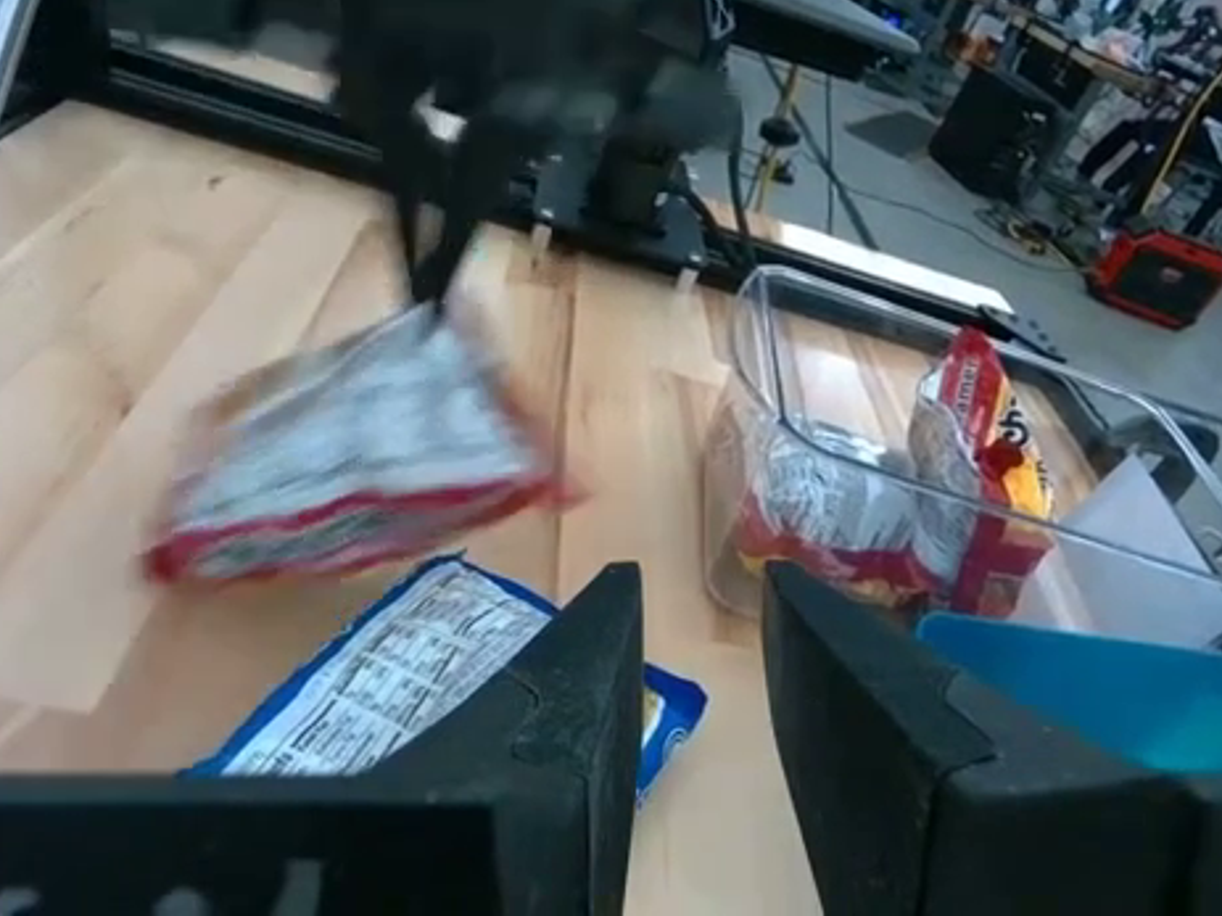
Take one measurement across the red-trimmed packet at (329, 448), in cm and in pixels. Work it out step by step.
Physical size: about 7.3 cm
Edge pixels: (297, 358), (371, 564)
Size in pixels = sqrt((371 - 297)^2 + (564 - 358)^2) = 219 px
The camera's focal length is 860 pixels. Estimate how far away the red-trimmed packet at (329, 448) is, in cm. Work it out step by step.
Distance from the camera = focal length * physical size / size in pixels = 860 * 7.3 / 219 = 28.7 cm
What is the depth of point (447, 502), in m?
0.27
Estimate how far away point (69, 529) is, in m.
0.30
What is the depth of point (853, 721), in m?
0.07
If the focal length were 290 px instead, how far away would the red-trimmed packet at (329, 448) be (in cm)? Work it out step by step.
Distance from the camera = focal length * physical size / size in pixels = 290 * 7.3 / 219 = 9.7 cm
